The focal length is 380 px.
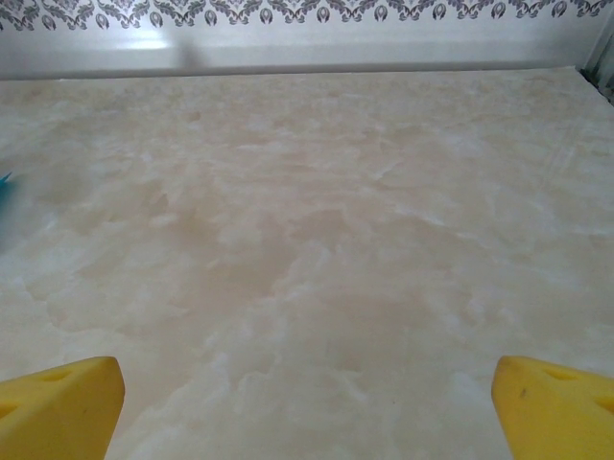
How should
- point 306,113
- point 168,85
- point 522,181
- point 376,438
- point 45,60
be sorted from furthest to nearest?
point 45,60 → point 168,85 → point 306,113 → point 522,181 → point 376,438

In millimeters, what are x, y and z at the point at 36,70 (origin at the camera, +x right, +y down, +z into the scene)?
(-319, -194, 441)

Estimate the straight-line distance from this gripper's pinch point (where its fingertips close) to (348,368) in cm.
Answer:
9.2

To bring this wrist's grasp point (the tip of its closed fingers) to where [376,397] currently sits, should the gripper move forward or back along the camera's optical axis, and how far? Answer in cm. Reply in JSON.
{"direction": "forward", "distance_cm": 7.5}

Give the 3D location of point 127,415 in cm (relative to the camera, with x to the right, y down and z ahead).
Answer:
(-8.0, 8.1, 16.7)

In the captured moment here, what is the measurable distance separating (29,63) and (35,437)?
51.9cm

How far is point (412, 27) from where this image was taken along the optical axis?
39.7 cm

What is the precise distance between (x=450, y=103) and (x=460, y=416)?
0.908 feet

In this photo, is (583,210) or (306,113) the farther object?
(306,113)

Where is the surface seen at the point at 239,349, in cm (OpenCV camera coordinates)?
(-3.4, 5.7, 18.7)

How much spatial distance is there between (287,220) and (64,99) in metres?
0.291

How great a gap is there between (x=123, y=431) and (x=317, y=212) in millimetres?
159

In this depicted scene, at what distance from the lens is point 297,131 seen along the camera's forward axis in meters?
0.318

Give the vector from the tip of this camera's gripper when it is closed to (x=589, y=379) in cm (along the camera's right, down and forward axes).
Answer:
(5.7, -0.6, -1.7)

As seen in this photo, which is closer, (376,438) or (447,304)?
(376,438)

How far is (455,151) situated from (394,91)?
105mm

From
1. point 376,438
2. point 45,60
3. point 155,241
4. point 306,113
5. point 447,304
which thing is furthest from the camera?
point 45,60

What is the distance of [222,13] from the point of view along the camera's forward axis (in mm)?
395

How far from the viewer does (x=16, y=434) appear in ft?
0.202

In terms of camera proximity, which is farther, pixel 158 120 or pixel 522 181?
pixel 158 120

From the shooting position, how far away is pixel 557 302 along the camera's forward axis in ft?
0.650

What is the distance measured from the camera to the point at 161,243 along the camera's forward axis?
0.776 ft

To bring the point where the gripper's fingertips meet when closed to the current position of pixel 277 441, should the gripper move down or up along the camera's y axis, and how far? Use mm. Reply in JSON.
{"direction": "down", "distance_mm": 52}

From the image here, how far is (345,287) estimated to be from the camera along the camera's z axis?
0.210m

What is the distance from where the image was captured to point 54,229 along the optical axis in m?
0.249

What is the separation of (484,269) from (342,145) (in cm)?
14.7

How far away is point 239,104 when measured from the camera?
353 millimetres
